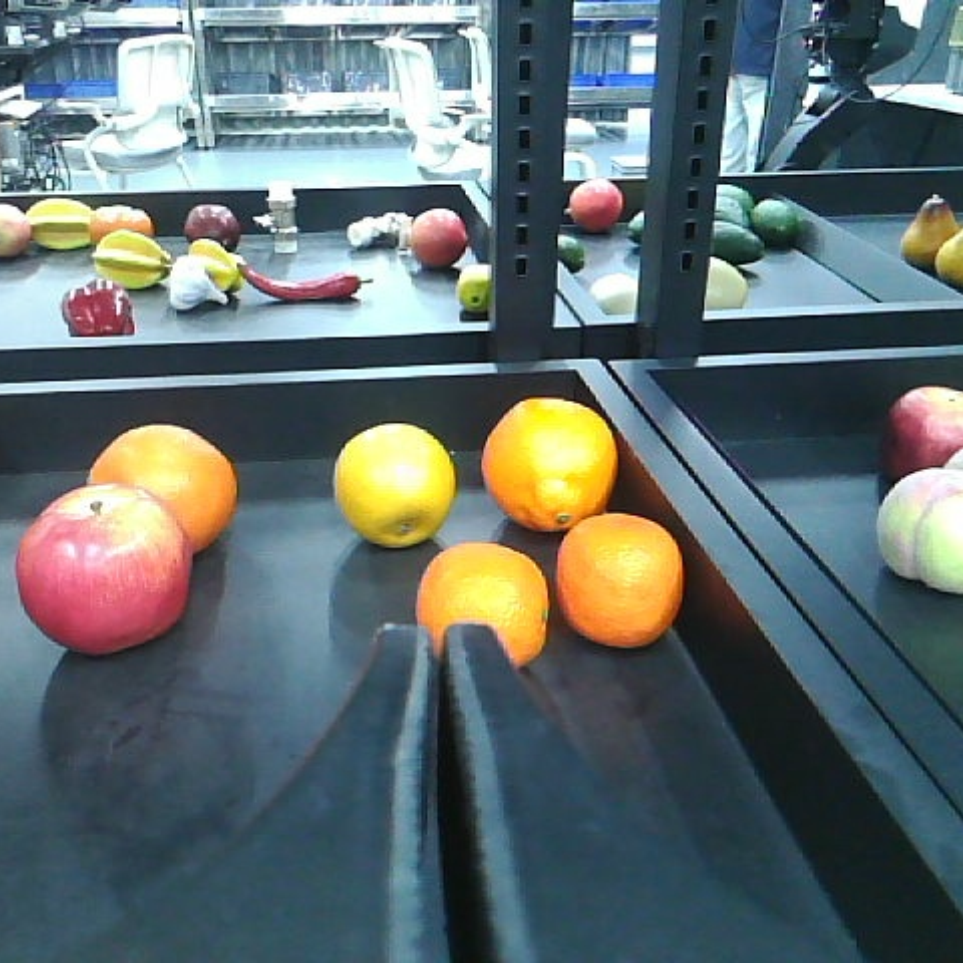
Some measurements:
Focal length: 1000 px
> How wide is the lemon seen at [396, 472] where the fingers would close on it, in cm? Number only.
8
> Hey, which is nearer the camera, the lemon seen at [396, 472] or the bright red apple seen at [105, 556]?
bright red apple
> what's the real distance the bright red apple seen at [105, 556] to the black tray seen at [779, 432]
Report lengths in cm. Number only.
55
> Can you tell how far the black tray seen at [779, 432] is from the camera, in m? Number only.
0.83
